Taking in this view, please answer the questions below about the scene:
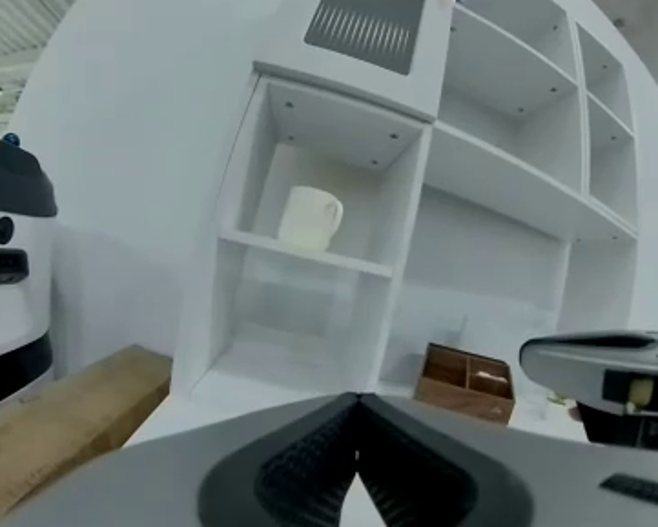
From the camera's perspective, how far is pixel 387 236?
1.537 ft

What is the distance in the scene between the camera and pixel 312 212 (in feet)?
1.351

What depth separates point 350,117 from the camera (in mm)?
420

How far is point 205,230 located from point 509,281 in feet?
2.552

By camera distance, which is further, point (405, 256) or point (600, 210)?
point (600, 210)

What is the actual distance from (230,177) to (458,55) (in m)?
0.617

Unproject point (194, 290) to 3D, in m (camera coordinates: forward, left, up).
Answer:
(0.360, 0.186, -0.037)

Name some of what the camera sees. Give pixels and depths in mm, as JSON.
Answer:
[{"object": "cup", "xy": [308, 217], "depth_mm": 412}]

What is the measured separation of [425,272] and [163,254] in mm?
685

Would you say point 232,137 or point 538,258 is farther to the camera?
point 538,258

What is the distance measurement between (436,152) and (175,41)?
865 mm

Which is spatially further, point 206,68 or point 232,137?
point 206,68

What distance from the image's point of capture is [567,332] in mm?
666

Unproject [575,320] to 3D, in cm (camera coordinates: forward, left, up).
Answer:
(65.0, -75.0, -17.6)

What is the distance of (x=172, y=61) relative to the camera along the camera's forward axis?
670 mm

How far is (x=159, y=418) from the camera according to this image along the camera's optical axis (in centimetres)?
29.6

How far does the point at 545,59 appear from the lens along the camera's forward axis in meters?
0.441

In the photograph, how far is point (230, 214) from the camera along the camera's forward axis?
0.396 meters
